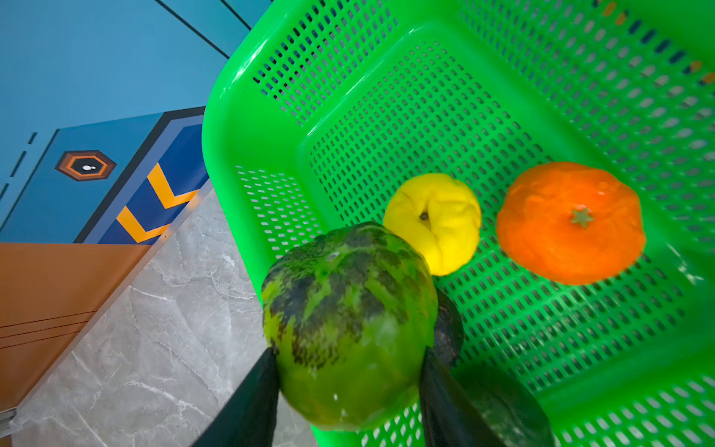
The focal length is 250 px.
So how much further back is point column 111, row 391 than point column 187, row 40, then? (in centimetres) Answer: 15.8
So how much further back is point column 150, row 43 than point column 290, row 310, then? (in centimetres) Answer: 14.5
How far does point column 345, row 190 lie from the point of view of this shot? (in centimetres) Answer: 25.9
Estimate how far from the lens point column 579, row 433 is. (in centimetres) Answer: 15.7
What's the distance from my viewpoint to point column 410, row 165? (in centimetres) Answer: 23.4
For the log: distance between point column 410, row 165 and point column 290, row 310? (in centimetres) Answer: 18.3
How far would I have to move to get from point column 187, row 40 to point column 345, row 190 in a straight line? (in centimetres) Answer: 20.5
